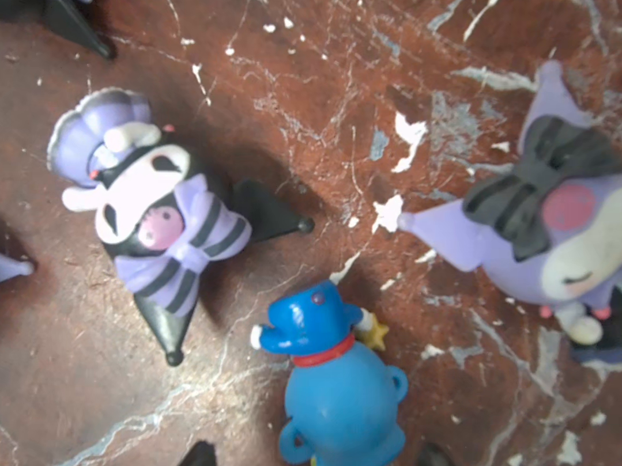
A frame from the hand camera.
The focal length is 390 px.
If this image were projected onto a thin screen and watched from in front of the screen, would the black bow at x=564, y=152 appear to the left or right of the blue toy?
right
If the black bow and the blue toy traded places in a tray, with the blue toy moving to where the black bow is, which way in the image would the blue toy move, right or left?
right
